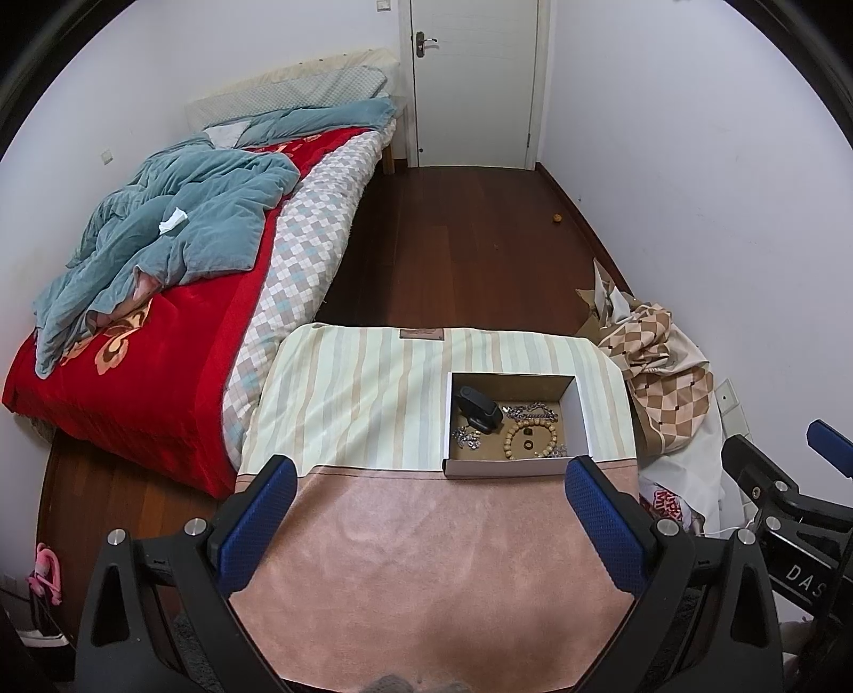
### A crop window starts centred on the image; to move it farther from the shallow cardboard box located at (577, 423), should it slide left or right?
Left.

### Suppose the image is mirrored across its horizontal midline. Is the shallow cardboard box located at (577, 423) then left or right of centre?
Right.

